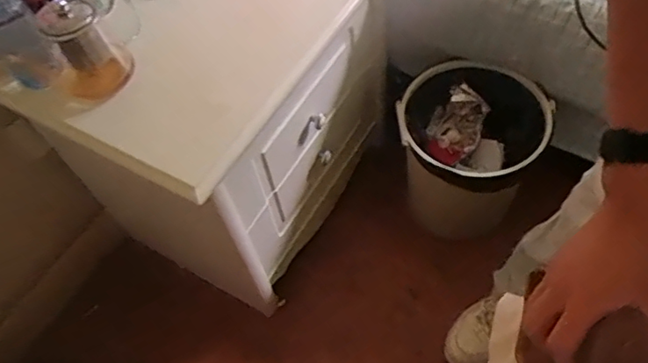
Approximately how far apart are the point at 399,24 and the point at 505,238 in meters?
0.460

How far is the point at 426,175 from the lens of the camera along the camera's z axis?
1.148 metres

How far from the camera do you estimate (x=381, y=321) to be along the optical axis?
1076 millimetres

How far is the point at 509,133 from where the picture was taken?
3.337 ft

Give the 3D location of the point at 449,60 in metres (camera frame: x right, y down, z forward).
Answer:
(0.217, -0.209, 0.979)

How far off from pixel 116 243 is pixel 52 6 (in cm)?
62.0

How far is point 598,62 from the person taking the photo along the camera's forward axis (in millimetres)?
840

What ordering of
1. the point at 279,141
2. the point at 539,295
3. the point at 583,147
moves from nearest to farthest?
1. the point at 539,295
2. the point at 279,141
3. the point at 583,147

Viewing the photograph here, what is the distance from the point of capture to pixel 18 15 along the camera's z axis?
71.1cm

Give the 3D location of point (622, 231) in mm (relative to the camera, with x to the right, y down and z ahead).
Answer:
(218, 37, 404)

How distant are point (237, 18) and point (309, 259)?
0.487 m

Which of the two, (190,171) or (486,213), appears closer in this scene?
(190,171)

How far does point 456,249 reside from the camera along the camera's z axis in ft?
3.620

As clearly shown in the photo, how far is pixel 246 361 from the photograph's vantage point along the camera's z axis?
1060 millimetres

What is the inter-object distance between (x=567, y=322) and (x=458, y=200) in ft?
2.381

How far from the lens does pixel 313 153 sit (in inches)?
38.39

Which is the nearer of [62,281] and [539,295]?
[539,295]

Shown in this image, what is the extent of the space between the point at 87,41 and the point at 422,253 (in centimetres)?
70.5

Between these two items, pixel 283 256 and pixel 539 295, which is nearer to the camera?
pixel 539 295

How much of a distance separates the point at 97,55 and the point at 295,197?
400 mm

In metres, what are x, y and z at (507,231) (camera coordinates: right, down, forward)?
(0.359, 0.098, 1.088)

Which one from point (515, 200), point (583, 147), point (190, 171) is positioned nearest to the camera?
point (190, 171)

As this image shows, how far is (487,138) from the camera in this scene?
1025 millimetres
